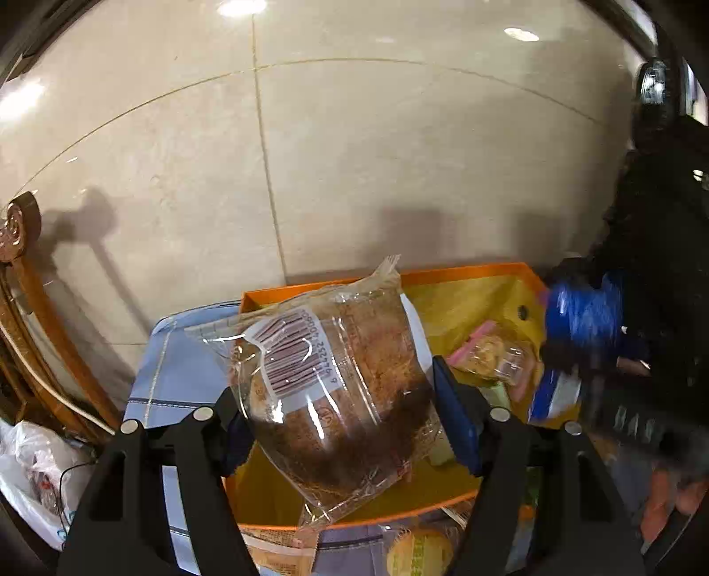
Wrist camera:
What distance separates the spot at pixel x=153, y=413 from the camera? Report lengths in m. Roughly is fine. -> Somewhere near 0.24 m.
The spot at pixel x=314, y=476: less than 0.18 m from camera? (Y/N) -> Y.
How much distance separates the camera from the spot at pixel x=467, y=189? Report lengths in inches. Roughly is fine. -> Somewhere near 10 in.
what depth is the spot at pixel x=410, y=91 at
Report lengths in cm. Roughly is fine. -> It's roughly 19 cm from the lens.
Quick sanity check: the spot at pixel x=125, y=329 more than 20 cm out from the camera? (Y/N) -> Y.
